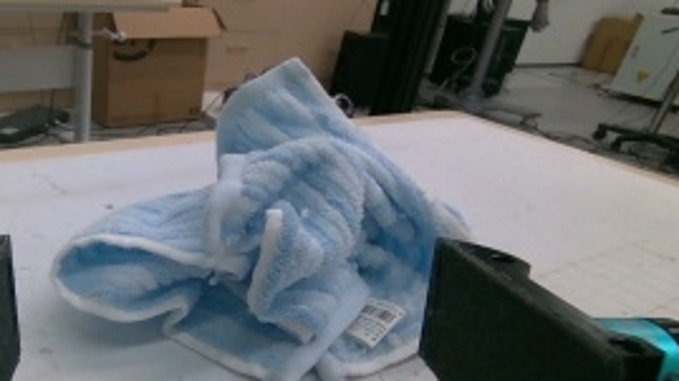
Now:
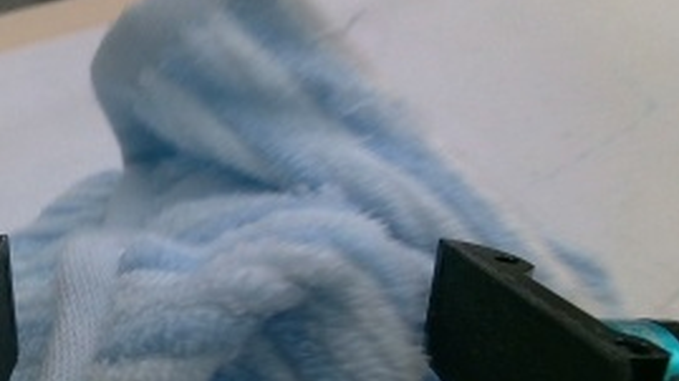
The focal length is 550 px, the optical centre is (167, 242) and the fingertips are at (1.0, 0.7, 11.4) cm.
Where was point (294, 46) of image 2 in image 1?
[312, 102]
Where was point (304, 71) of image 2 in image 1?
[316, 111]
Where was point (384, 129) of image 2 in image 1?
[351, 138]
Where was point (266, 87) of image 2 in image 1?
[300, 115]
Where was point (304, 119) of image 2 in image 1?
[316, 130]
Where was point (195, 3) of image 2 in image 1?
[272, 84]
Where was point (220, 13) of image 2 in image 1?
[282, 88]
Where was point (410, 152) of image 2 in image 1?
[362, 144]
